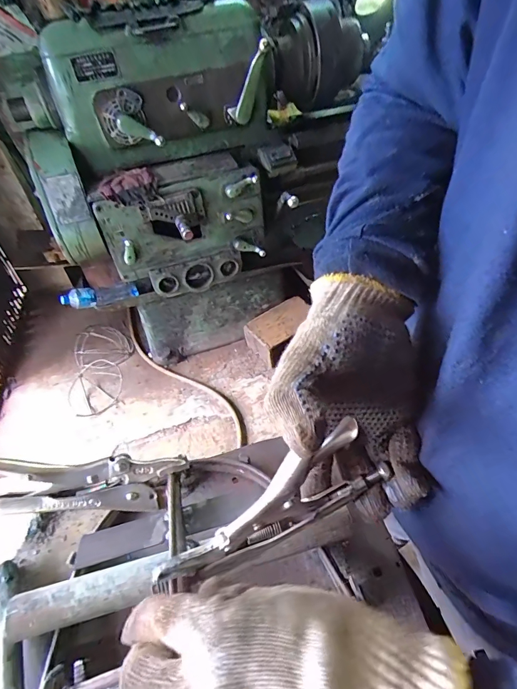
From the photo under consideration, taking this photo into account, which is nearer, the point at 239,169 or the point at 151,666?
the point at 151,666

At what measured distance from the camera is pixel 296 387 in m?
0.20

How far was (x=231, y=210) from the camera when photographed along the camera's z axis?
126.7 centimetres

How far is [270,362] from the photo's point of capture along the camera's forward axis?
1.60 metres

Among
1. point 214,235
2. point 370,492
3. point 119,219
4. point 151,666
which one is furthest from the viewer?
point 214,235

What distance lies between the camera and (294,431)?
19.4 centimetres

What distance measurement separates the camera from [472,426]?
0.23m

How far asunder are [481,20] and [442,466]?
25.5cm

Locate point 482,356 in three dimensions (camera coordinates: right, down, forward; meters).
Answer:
(0.124, 0.006, 0.209)

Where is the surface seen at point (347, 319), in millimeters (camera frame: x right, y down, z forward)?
(53, -15, 226)

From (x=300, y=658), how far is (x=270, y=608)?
0.072 ft

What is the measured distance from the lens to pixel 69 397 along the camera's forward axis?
158.9 cm

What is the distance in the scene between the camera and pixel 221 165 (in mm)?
1245

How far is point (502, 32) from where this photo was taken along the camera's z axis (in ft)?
0.58

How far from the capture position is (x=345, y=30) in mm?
1371

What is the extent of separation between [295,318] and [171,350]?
0.57m

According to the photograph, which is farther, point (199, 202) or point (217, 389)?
point (217, 389)

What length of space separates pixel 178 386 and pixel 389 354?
144.2cm

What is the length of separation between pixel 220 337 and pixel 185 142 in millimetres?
813

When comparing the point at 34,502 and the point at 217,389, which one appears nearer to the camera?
the point at 34,502

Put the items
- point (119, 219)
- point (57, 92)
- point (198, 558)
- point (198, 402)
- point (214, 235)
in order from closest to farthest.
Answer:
point (198, 558) < point (57, 92) < point (119, 219) < point (214, 235) < point (198, 402)

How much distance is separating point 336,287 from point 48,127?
49.96 inches

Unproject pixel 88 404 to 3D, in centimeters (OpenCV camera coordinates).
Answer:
(-71.1, 25.0, 157.9)
